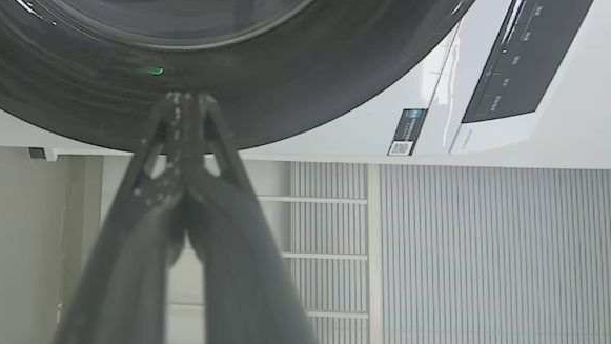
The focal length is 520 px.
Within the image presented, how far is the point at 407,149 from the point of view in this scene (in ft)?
1.90

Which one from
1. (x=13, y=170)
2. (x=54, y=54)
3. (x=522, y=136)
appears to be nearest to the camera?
(x=54, y=54)

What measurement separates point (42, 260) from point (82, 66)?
1.24 metres

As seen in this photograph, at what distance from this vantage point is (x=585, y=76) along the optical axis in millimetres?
605

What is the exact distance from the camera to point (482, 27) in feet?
1.57

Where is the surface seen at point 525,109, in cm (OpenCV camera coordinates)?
(22.6, -6.8, 58.7)

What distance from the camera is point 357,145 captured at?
56.2 cm

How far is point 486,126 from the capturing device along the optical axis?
23.08 inches

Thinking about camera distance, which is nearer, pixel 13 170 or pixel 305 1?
pixel 305 1

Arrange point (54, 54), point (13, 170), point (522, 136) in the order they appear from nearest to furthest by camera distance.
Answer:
point (54, 54)
point (522, 136)
point (13, 170)

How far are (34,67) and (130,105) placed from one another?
9.2cm

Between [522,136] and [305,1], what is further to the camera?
[522,136]

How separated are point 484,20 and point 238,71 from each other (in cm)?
21.9

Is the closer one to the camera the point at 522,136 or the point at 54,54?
the point at 54,54

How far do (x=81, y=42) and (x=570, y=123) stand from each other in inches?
22.02

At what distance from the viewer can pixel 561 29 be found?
20.39 inches

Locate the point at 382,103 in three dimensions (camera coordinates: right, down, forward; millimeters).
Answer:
(74, -68, 523)

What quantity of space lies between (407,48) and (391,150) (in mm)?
166

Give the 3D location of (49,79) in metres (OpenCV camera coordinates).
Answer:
(-0.222, -0.078, 0.415)

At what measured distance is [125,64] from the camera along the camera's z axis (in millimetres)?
434

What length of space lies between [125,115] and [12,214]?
3.184 ft

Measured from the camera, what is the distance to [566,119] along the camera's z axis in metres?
0.66

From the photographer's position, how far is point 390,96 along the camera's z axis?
51.8cm
